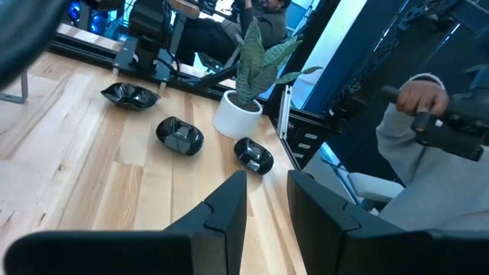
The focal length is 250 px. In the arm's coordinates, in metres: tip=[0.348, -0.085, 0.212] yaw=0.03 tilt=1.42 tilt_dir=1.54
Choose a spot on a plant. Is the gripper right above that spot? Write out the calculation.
Plant: pixel (260, 64)
Going straight down, the gripper lands: below the picture
Gap right in the picture ≈ 0.029 m
Gap up in the picture ≈ 0.407 m
Picture right, in the arm's axes = (cos(yaw), sin(yaw)) = (cos(0.03), sin(0.03)) = (1.000, 0.030)
Picture up, in the arm's axes = (-sin(yaw), cos(yaw)) = (-0.030, 1.000)
Move = gap right × picture right + gap up × picture up = 0.029 × (1.000, 0.030) + 0.407 × (-0.030, 1.000) = (0.017, 0.408) m
Goal = tip + move = (0.348, -0.085) + (0.017, 0.408) = (0.365, 0.323) m
Distance to move = √(0.017² + 0.408²) = 0.408 m
Lined up (within 0.02 m)? 0.408 ≥ 0.02, so no
